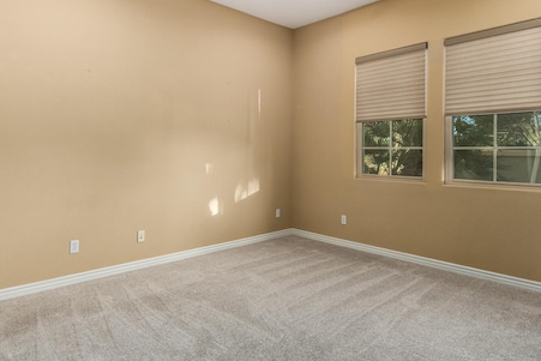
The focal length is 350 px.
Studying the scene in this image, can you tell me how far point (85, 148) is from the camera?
3.30 m

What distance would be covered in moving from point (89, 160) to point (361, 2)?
352 centimetres

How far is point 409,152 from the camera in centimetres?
402

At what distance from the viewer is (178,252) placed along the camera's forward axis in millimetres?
4029

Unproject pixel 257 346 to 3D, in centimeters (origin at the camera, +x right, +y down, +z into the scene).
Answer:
(-8, 102, 227)

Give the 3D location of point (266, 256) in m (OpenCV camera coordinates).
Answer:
(-0.04, 0.87, 4.18)

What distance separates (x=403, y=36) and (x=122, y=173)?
11.1 ft

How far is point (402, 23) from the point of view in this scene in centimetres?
385

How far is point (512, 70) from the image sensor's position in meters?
3.16

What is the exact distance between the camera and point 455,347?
2.25 metres

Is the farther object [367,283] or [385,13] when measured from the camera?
[385,13]

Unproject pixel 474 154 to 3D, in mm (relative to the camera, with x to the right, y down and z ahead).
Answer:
(2063, -276, 3510)

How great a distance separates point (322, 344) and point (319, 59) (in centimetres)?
370

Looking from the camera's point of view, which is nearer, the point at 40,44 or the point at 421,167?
the point at 40,44

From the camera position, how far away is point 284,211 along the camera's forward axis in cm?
520

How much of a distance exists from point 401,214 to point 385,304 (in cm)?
141

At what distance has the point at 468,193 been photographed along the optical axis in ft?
11.5

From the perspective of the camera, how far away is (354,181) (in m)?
4.45

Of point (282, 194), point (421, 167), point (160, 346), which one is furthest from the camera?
point (282, 194)

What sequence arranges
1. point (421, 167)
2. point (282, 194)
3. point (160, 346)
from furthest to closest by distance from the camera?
point (282, 194) > point (421, 167) > point (160, 346)

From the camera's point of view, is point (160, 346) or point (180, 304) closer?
point (160, 346)

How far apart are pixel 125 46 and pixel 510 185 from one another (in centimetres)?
399

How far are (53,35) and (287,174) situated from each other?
3.28 m
